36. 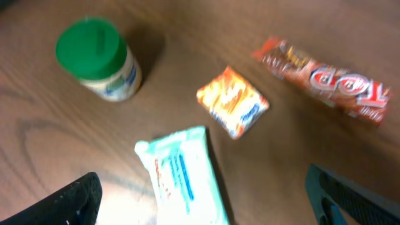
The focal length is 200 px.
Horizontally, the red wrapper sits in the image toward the right.
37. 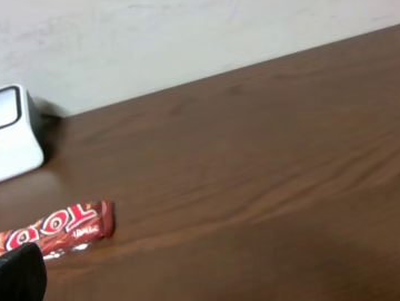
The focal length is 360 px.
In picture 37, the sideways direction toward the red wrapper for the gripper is left.
